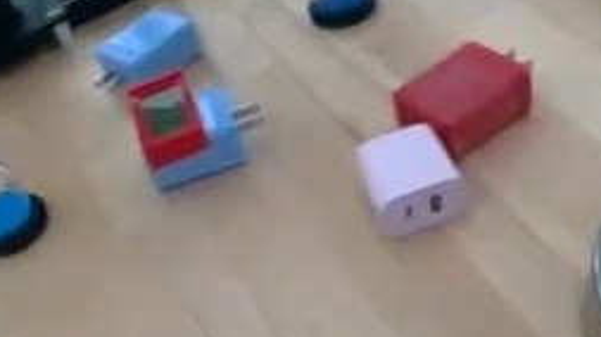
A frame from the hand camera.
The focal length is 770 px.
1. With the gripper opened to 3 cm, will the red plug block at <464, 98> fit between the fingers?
nope
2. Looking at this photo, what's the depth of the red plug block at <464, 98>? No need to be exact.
38 cm
